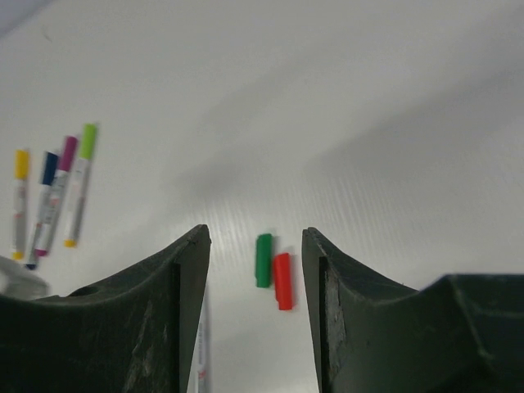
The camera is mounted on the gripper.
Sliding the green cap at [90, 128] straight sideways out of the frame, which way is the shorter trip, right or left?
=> Left.
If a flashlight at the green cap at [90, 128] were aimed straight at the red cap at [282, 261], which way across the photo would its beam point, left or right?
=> Right.
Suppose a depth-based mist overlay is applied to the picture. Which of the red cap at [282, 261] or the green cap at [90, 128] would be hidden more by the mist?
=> The green cap.
